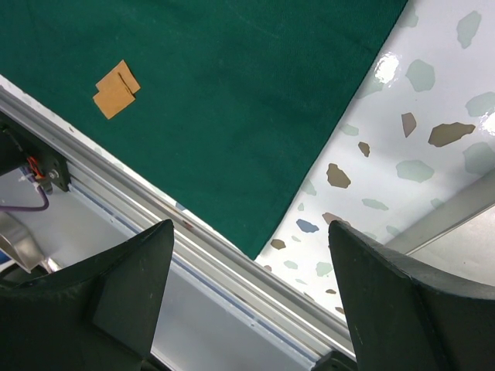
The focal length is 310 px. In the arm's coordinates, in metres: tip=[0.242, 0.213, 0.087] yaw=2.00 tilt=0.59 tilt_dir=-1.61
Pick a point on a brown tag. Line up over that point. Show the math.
Brown tag: pixel (116, 97)
Where the gripper would land: (309, 159)
Gap right in the picture ≈ -0.187 m
Gap up in the picture ≈ 0.011 m
Picture right, in the arm's axes = (cos(yaw), sin(yaw)) = (cos(2.00), sin(2.00)) = (-0.416, 0.909)
Picture up, in the arm's axes = (-sin(yaw), cos(yaw)) = (-0.909, -0.416)
Move = gap right × picture right + gap up × picture up = -0.187 × (-0.416, 0.909) + 0.011 × (-0.909, -0.416) = (0.068, -0.175) m
Goal = tip + move = (0.242, 0.213) + (0.068, -0.175) = (0.310, 0.038) m
Length of the move = √(0.068² + (-0.175)²) = 0.188 m
Lined up already (within 0.02 m)? 0.188 ≥ 0.02, so no
